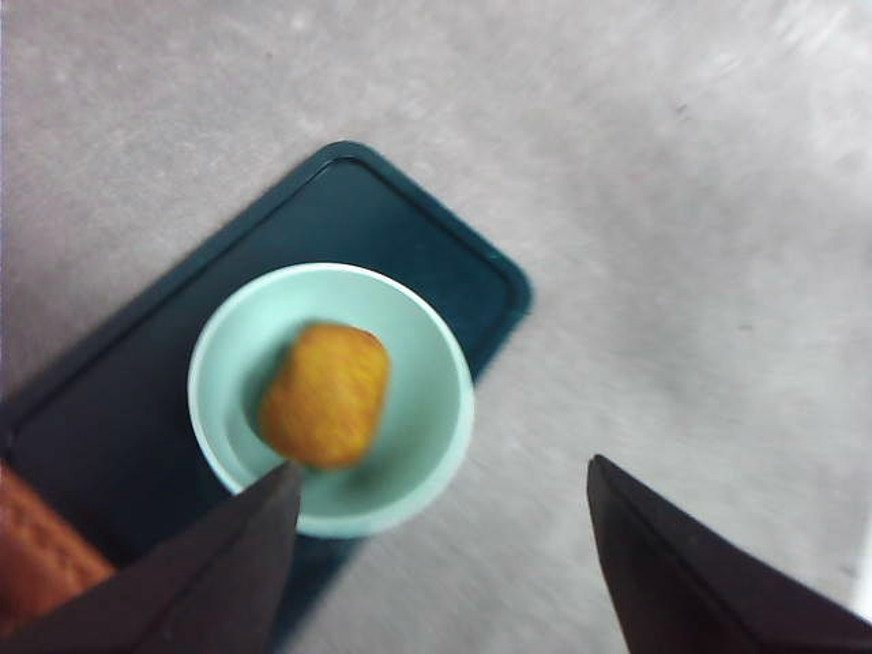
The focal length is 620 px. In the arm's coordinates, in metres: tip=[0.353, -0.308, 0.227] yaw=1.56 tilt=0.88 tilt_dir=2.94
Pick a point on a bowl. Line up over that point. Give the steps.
Bowl: at (421, 341)
Going straight down, the gripper lands at: (355, 587)
Offset right in the image ≈ 0.022 m
Offset up in the image ≈ 0.109 m
Image right, in the arm's axes = (cos(yaw), sin(yaw)) = (cos(1.56), sin(1.56)) = (0.011, 1.000)
Image up, in the arm's axes = (-sin(yaw), cos(yaw)) = (-1.000, 0.011)
Move = offset right * image right + offset up * image up = 0.022 * (0.011, 1.000) + 0.109 * (-1.000, 0.011) = (-0.109, 0.023) m
New position = tip + move = (0.353, -0.308) + (-0.109, 0.023) = (0.244, -0.285) m
Distance to move = sqrt((-0.109)^2 + 0.023^2) = 0.111 m
Lined up already (within 0.02 m)? 0.111 >= 0.02, so no
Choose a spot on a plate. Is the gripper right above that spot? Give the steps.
Plate: at (387, 206)
Going straight down, the gripper lands at: (355, 587)
Offset right in the image ≈ 0.005 m
Offset up in the image ≈ 0.220 m
Image right, in the arm's axes = (cos(yaw), sin(yaw)) = (cos(1.56), sin(1.56)) = (0.011, 1.000)
Image up, in the arm's axes = (-sin(yaw), cos(yaw)) = (-1.000, 0.011)
Move = offset right * image right + offset up * image up = 0.005 * (0.011, 1.000) + 0.220 * (-1.000, 0.011) = (-0.220, 0.007) m
New position = tip + move = (0.353, -0.308) + (-0.220, 0.007) = (0.133, -0.301) m
Distance to move = sqrt((-0.220)^2 + 0.007^2) = 0.220 m
Lined up (within 0.02 m)? 0.220 >= 0.02, so no
